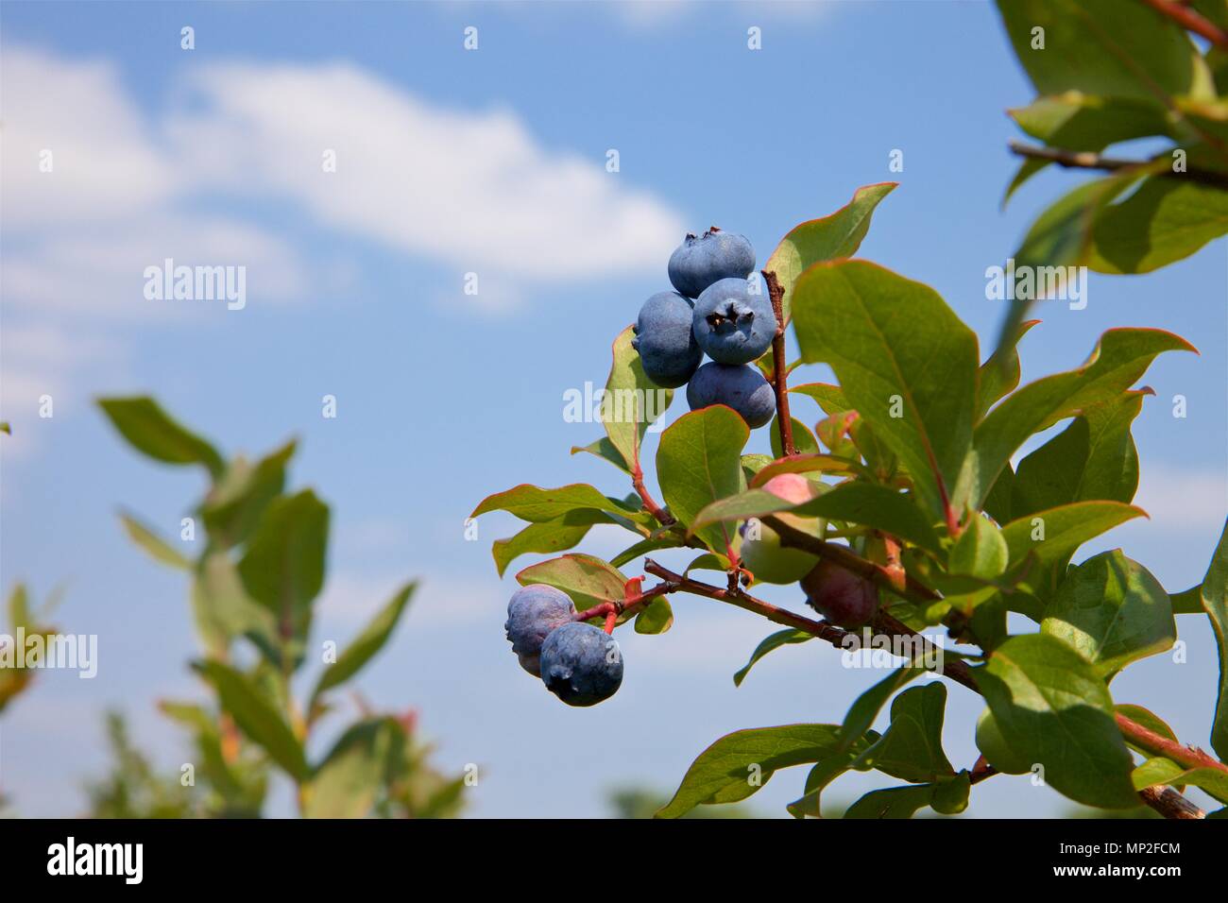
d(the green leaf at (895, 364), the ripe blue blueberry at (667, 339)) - 6.2 cm
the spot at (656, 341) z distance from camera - 28.4 cm
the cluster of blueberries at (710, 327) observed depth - 27.2 cm
